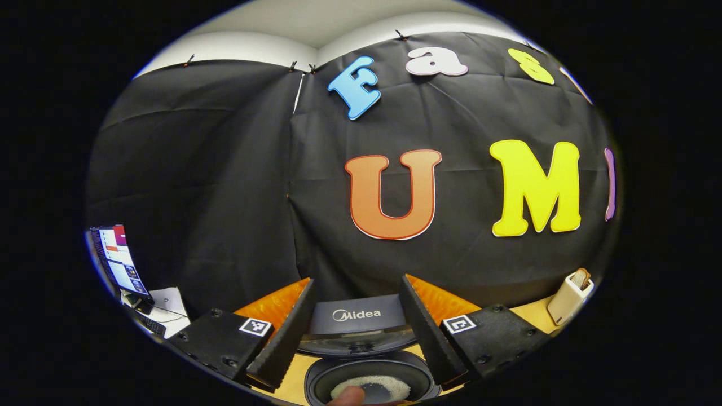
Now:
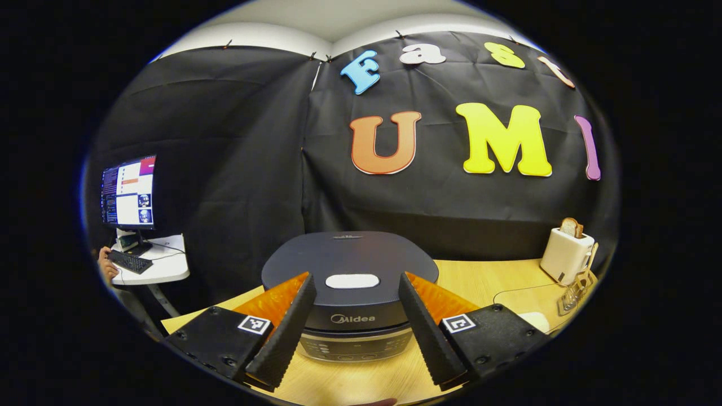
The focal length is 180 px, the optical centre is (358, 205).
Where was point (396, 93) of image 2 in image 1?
[404, 119]
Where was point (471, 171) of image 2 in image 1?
[501, 235]
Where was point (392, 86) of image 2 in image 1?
[399, 108]
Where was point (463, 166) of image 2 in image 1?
[493, 228]
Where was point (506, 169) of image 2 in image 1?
[539, 228]
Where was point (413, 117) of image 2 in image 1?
[431, 159]
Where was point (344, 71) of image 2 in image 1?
[332, 85]
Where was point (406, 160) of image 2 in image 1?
[424, 222]
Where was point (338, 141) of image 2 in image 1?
[332, 190]
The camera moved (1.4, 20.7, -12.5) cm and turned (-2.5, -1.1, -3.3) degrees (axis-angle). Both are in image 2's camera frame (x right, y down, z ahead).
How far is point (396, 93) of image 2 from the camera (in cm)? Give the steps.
In image 1: (404, 119)
Lens distortion: too large to triangulate
Estimated depth: about 57.5 cm
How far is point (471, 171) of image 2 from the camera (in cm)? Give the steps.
In image 1: (501, 235)
Lens distortion: too large to triangulate
Estimated depth: about 46.4 cm
